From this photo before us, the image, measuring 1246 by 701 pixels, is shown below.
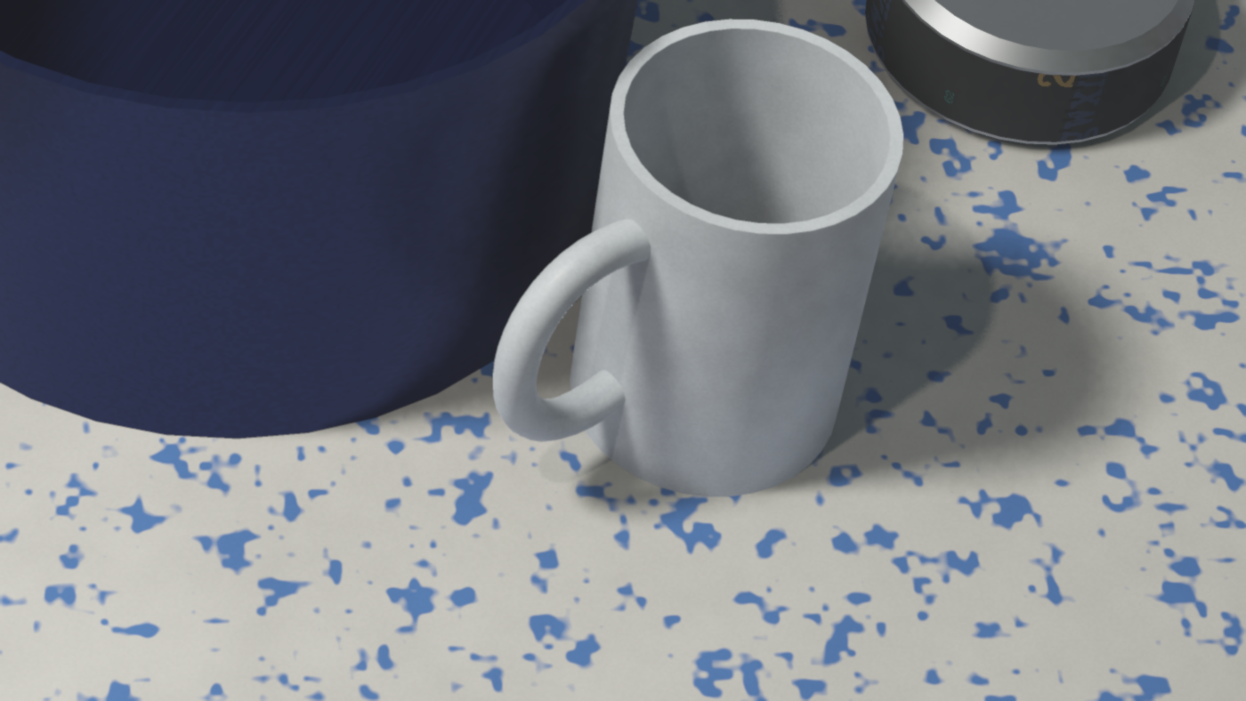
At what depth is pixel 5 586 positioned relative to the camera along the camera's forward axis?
29.92 inches

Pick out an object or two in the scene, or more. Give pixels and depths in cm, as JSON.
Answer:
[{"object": "mug", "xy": [702, 294], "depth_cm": 74.4}]

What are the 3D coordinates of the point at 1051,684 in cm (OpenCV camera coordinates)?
(9.9, 7.7, 77.4)

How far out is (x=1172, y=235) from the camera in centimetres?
87.0

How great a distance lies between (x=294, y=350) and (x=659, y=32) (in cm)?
17.5

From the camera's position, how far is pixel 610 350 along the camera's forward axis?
2.552 feet

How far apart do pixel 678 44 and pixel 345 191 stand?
3.43 inches

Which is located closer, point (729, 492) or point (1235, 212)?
point (729, 492)

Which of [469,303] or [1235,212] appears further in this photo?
[1235,212]

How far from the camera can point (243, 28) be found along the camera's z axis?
877mm

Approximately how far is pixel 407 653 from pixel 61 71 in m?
0.197

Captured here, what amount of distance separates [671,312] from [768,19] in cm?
17.6

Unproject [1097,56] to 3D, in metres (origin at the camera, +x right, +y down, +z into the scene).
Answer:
(0.122, -0.076, 0.862)

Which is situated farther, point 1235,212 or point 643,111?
point 1235,212

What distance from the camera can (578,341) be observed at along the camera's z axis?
31.52 inches

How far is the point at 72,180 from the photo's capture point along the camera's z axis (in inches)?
28.63

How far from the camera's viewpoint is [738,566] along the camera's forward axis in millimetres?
786

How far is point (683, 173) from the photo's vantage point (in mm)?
802
